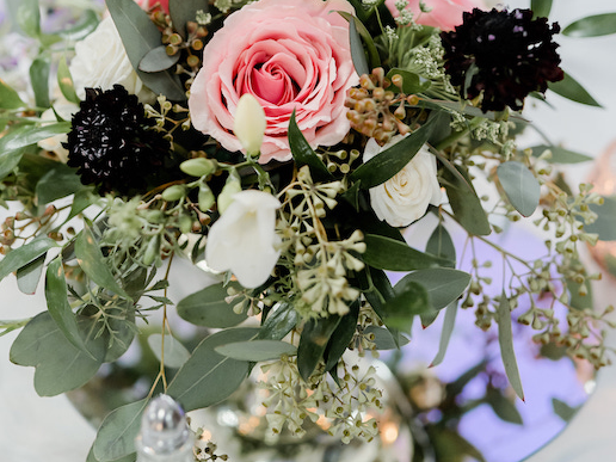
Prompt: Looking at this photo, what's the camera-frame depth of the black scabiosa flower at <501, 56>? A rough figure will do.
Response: Around 563 millimeters.

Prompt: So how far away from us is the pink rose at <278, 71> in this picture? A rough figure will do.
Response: Close to 578 millimeters.

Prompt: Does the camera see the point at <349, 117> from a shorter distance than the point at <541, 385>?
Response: Yes.

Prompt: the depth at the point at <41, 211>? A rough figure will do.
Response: 628 millimeters from the camera.

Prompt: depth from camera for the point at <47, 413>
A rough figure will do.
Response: 714 millimeters.

